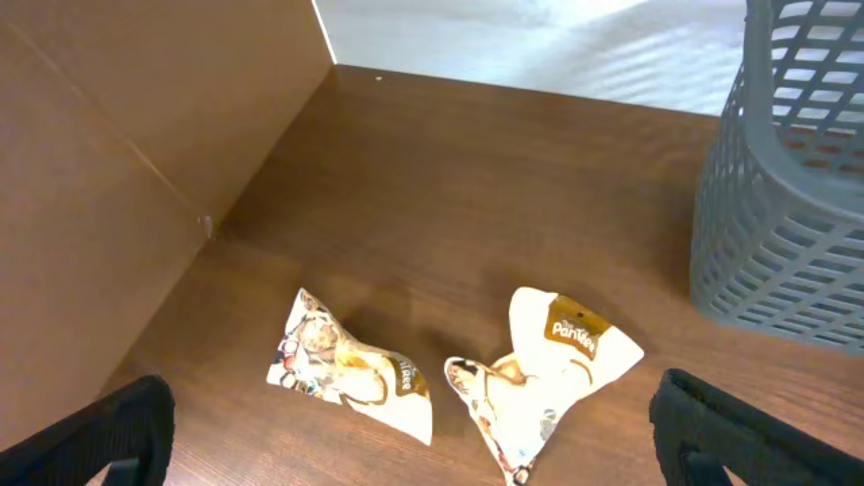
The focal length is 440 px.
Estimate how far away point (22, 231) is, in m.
0.449
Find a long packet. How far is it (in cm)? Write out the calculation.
Position in the image: (348, 373)
Edge pixels: (284, 335), (428, 391)
Apparent span = √((428 − 284)² + (391 − 335)²) = 155 px
Actual span ≈ 18.1 cm
Depth = focal length × actual span ÷ apparent span = 440 × 18.1 ÷ 155 = 51.4 cm
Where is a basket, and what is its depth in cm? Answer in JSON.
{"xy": [778, 223], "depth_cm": 31.3}
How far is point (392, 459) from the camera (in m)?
0.477
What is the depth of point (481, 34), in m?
0.701
